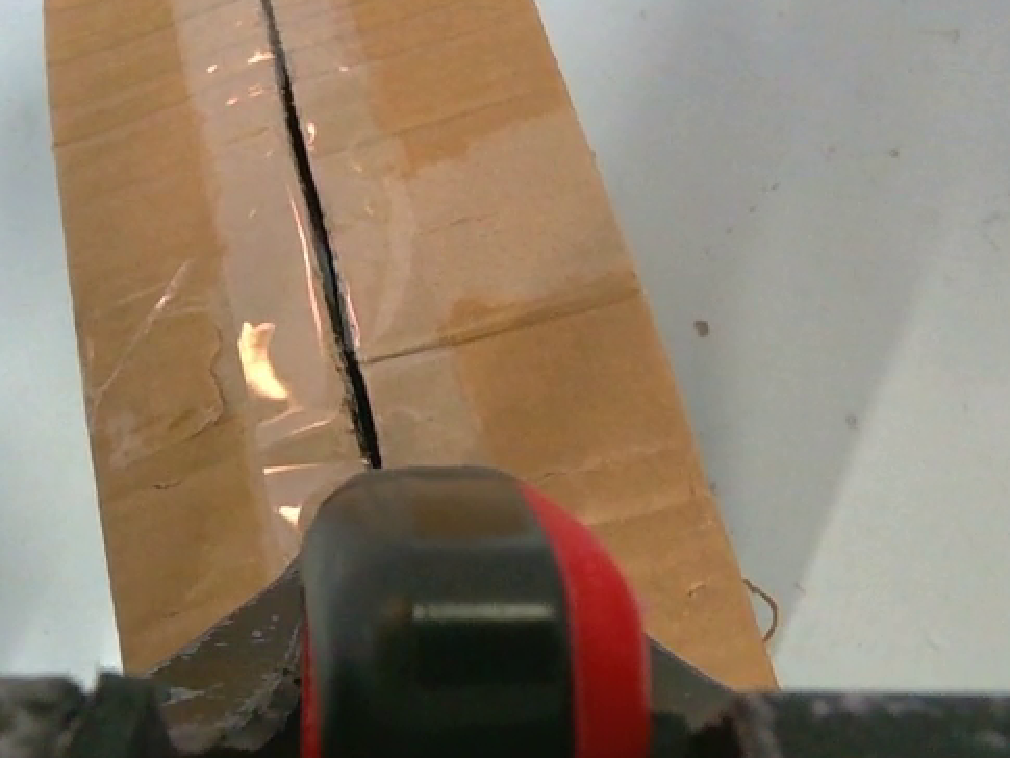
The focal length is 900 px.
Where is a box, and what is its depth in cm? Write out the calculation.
Position in the image: (361, 300)
Endpoints: (82, 354), (637, 283)
Size in the image = √((637 - 82)² + (354 - 283)²) = 560 px
Physical size ≈ 13.8 cm
Depth = focal length · physical size / size in the image = 900 · 13.8 / 560 = 22.2 cm
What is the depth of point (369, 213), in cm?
22.5
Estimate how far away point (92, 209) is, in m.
0.241
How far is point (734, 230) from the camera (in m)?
0.423
